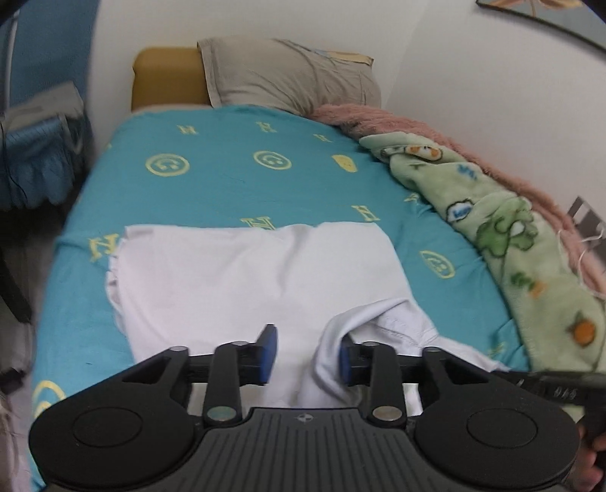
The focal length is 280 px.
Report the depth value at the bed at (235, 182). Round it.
41 cm.

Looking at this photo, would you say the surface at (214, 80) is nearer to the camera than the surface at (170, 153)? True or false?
False.

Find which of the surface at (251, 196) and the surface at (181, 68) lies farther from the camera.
The surface at (181, 68).

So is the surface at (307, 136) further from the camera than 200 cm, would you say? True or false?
False.

